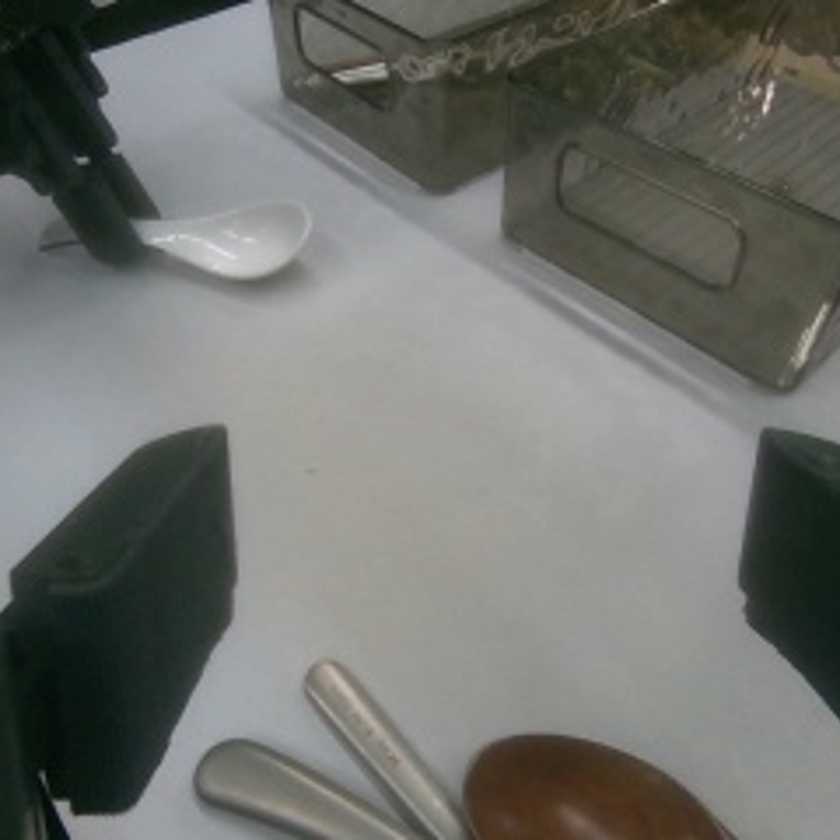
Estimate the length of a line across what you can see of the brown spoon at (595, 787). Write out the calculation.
Actual span ≈ 5.3 cm
Endpoints: (467, 787), (680, 787)
Span in pixels = 680 - 467 = 213 px
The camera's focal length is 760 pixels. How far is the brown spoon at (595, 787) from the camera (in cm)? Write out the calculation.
Depth = focal length * actual span / span in pixels = 760 * 5.3 / 213 = 18.9 cm
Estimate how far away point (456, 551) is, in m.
0.252
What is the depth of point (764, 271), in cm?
26.2
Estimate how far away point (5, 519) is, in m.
0.264
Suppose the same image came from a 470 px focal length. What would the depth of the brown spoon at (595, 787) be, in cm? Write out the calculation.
Depth = focal length * actual span / span in pixels = 470 * 5.3 / 213 = 11.7 cm
